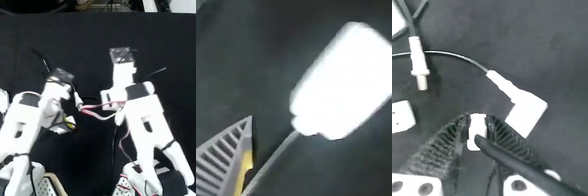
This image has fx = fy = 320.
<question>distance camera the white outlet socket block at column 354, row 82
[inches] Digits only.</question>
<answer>6.3</answer>
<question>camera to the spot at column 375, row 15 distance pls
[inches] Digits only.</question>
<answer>6.0</answer>
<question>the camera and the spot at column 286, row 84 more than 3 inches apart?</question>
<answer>Yes.</answer>
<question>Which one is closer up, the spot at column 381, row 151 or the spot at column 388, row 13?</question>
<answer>spot at column 388, row 13</answer>
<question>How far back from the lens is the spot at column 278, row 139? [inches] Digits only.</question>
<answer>6.8</answer>
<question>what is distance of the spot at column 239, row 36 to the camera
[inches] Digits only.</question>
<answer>6.1</answer>
